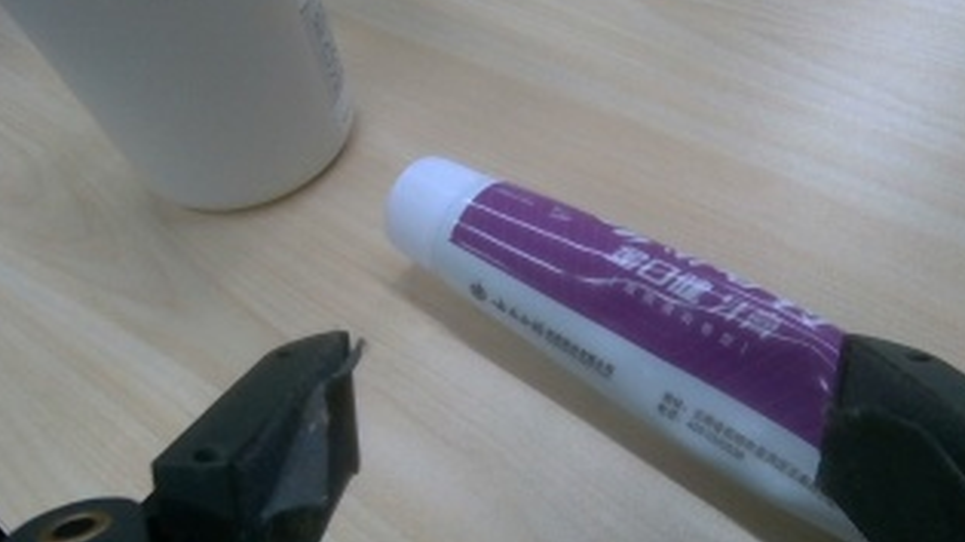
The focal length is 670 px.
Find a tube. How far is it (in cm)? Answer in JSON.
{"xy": [703, 350], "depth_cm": 13.2}
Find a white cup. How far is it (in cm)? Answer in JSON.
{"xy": [185, 41], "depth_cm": 15.8}
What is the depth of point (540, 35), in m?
0.242
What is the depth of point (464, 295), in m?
0.162
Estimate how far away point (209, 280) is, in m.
0.189
